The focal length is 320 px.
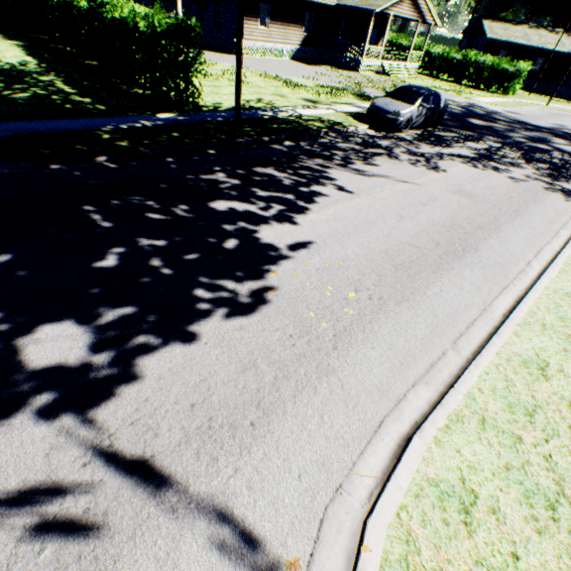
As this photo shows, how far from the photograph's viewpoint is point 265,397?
380 centimetres

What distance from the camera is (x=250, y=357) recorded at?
13.8 feet

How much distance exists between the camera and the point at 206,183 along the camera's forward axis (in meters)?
7.84

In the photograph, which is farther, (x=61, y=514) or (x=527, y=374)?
(x=527, y=374)

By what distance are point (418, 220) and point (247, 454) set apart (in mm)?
6794

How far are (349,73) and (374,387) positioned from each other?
30.8 metres

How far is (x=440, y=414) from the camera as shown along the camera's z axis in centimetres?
379

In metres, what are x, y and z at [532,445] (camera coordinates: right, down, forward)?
(2.89, 1.87, 3.64)

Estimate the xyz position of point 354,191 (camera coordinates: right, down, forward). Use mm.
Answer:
(1906, -2579, 8650)

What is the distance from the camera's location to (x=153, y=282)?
501 cm

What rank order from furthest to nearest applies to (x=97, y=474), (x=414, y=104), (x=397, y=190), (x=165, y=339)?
(x=414, y=104), (x=397, y=190), (x=165, y=339), (x=97, y=474)

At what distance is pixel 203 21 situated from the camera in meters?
27.1

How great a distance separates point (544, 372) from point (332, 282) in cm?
338

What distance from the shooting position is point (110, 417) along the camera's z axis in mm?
3401

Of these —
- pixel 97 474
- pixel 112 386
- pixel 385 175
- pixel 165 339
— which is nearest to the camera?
pixel 97 474

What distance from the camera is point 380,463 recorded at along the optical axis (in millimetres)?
3390

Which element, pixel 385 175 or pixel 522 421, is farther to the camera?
pixel 385 175

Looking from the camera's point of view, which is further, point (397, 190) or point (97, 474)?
point (397, 190)

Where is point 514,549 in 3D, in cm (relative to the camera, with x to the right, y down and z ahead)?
(210, 241, 286)

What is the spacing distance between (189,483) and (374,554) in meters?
1.75

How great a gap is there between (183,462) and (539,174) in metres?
15.7

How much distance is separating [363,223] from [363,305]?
2823 millimetres

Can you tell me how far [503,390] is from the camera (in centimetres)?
417
